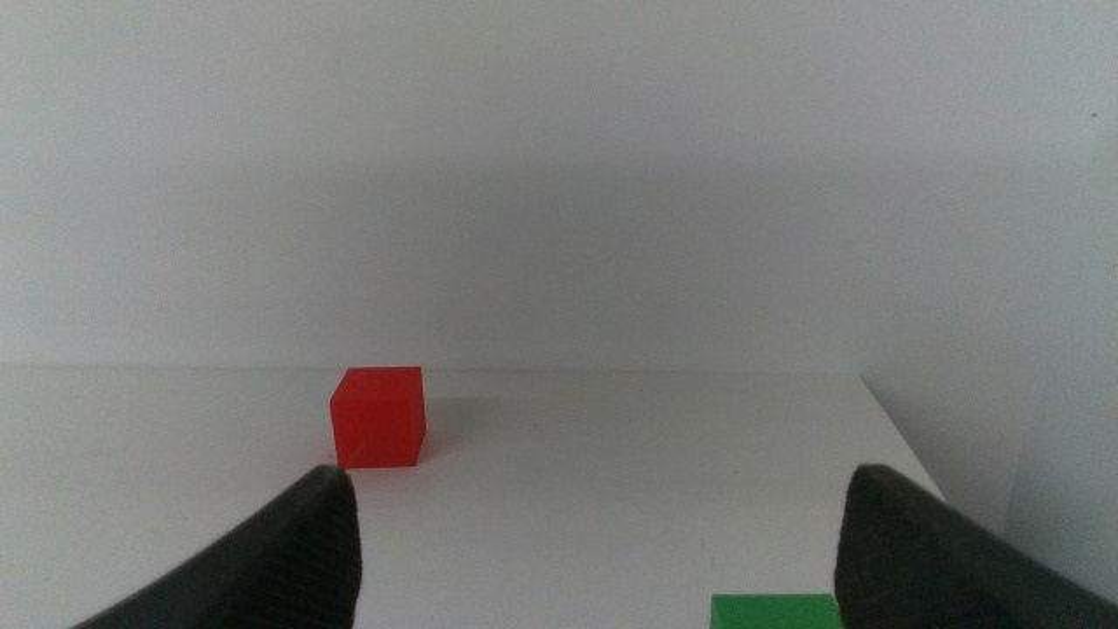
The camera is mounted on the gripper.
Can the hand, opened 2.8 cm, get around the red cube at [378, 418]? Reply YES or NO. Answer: NO.
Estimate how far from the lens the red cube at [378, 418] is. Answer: Around 50.7 cm.
